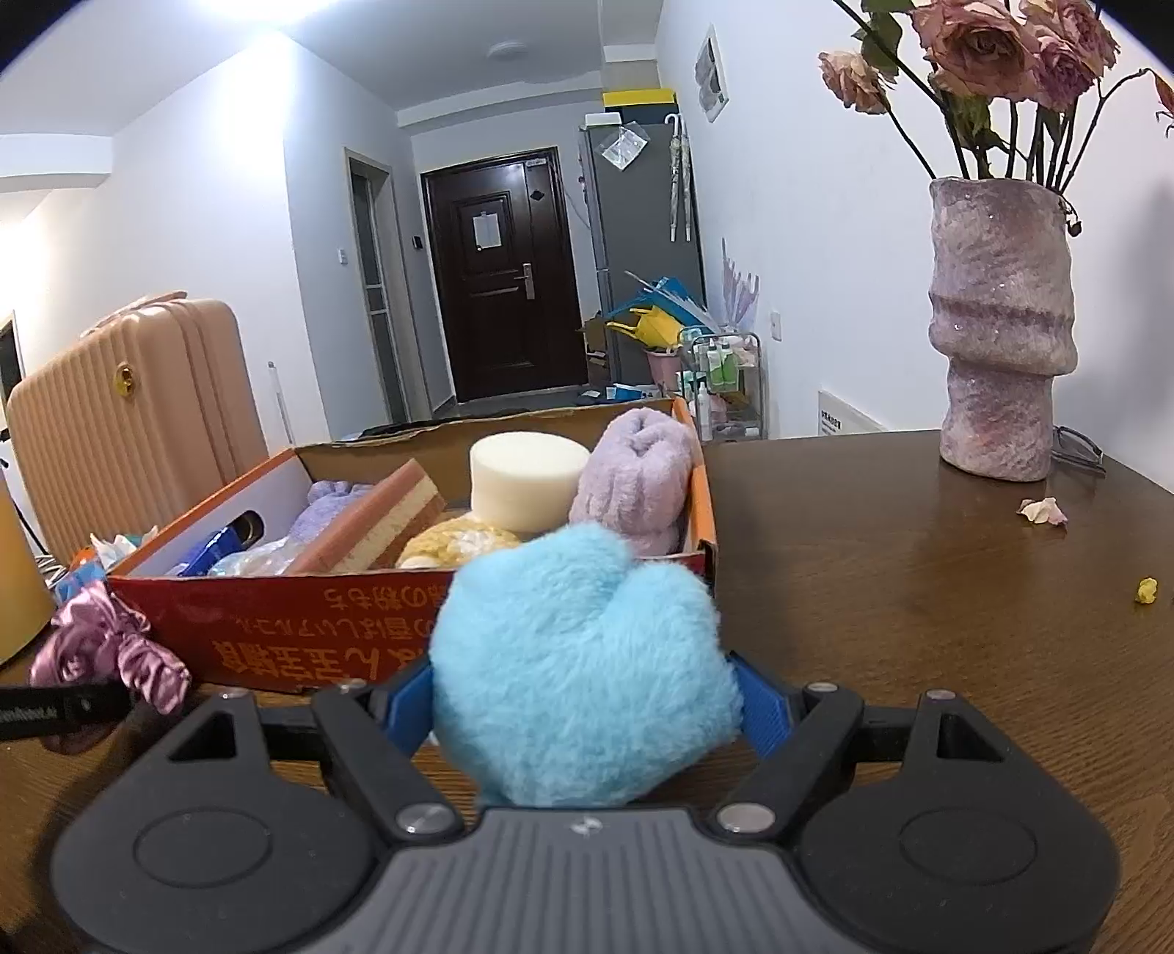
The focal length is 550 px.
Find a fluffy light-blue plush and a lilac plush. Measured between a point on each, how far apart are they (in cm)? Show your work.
Fluffy light-blue plush: pixel (580, 671), depth ≈ 11.7 cm
Lilac plush: pixel (633, 485), depth ≈ 21.0 cm
Difference across the image ≈ 5.1 cm
Depth difference = 21.0 - 11.7 = 9.3 cm
Distance = √(difference across the image² + depth difference²) = √(5.1² + 9.3²) = 10.6 cm
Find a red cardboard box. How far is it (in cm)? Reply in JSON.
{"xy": [287, 634], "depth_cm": 21.4}
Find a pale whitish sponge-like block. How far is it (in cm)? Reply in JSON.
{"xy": [523, 472], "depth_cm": 25.6}
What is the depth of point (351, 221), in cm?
277.5
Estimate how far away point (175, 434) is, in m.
0.366
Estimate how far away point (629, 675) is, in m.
0.116
